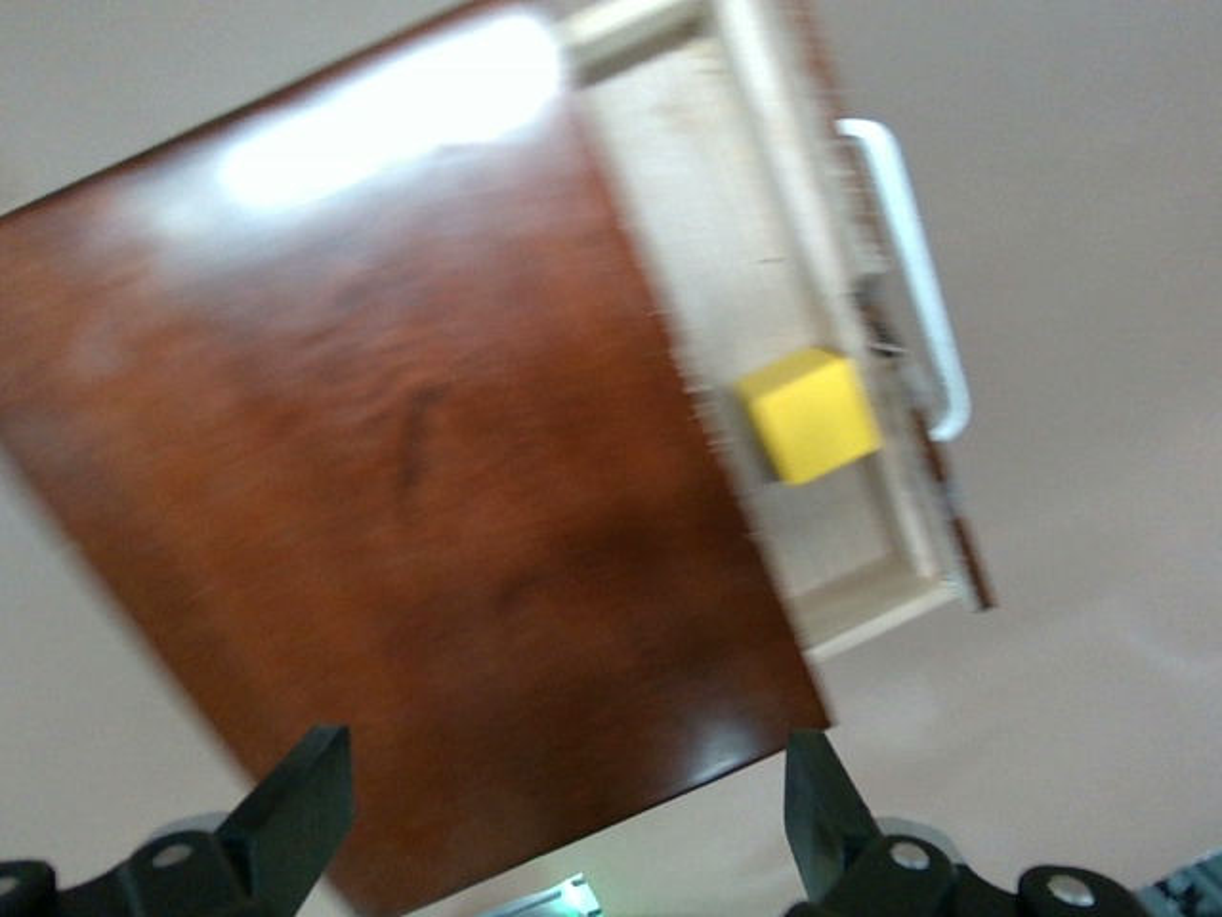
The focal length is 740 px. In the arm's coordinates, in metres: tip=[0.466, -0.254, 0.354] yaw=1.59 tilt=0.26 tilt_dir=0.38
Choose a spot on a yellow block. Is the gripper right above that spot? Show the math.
Yellow block: at (808, 405)
Going straight down, the gripper lands at: (556, 500)
Error right in the picture ≈ 0.122 m
Error up in the picture ≈ 0.023 m
Picture right, in the arm's axes = (cos(yaw), sin(yaw)) = (cos(1.59), sin(1.59)) = (-0.019, 1.000)
Picture up, in the arm's axes = (-sin(yaw), cos(yaw)) = (-1.000, -0.019)
Move = error right × picture right + error up × picture up = 0.122 × (-0.019, 1.000) + 0.023 × (-1.000, -0.019) = (-0.025, 0.122) m
Goal = tip + move = (0.466, -0.254) + (-0.025, 0.122) = (0.441, -0.132) m
Distance to move = √((-0.025)² + 0.122²) = 0.125 m
Lined up (within 0.02 m)? 0.125 ≥ 0.02, so no
